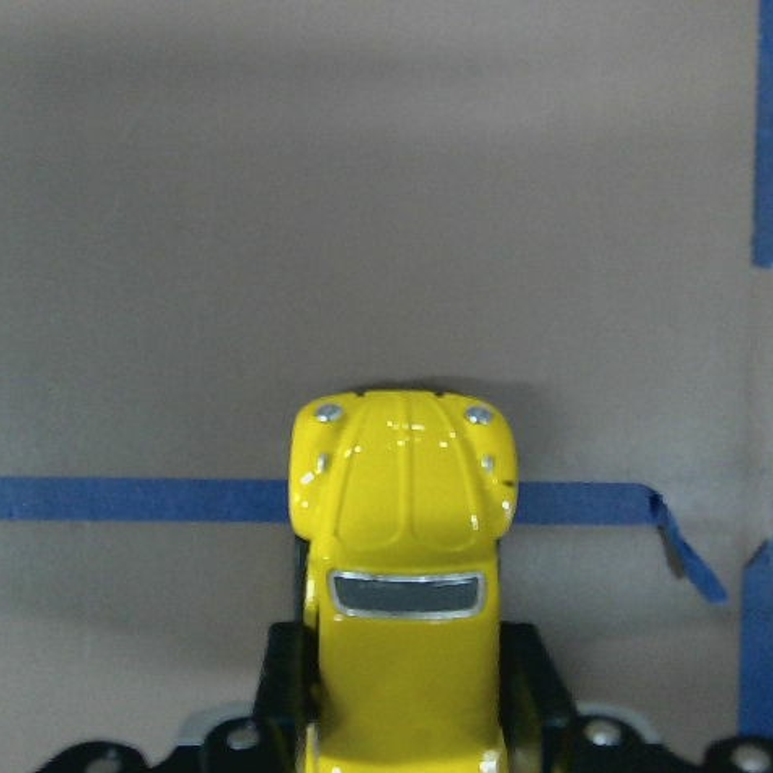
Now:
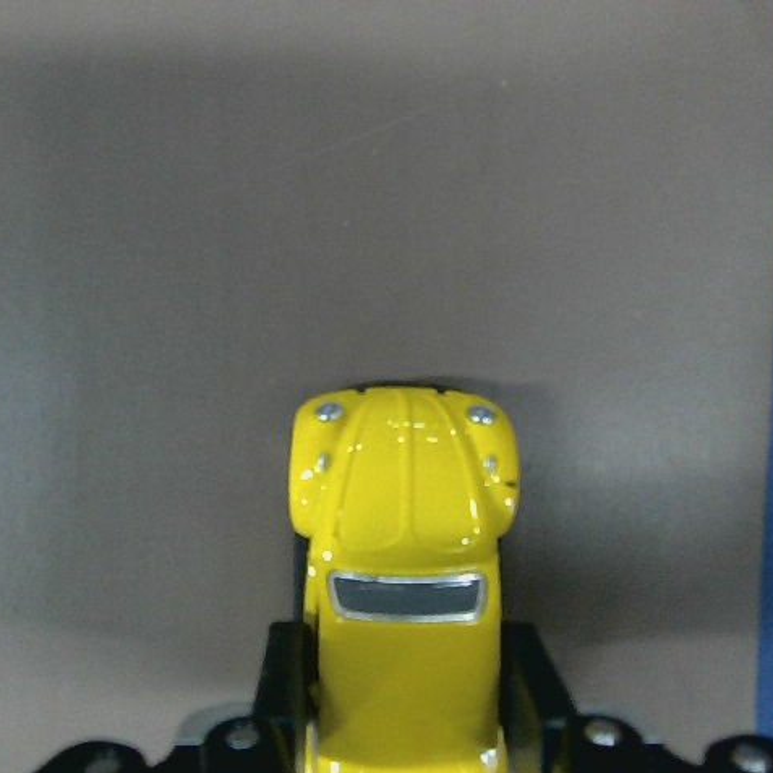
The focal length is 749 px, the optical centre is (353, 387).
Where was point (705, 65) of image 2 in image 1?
[664, 635]
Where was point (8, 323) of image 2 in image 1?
out of view
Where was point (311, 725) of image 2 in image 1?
moved
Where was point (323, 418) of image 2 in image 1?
moved
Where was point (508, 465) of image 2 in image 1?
moved
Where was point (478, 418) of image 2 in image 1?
moved
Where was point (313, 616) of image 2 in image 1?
moved
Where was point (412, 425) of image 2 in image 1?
moved
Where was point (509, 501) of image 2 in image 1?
moved
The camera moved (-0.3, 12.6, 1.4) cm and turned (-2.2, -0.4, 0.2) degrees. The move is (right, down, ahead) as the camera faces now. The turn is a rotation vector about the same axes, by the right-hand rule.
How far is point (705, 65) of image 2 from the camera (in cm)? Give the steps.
Match in image 1: (664, 635)
Lens distortion: small
Corrected for the turn = (664, 635) rotated by (2.2, 0.4, -0.2) degrees = (667, 603)
Shift in y = 603 - 65 = 538 px
Pixels from centre = 603 - 387 = 216 px
Depth = (focal length * move down - pixels from centre * move ahead) / shift = (749 * 12.6 - 216 * 1.4) / 538 = (9437.4 - 302.4) / 538 = 9135 / 538 = 17.0 cm
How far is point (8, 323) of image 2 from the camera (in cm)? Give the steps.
Match in image 1: out of view, so can't triangulate
Estimated depth ≈ 17.1 cm
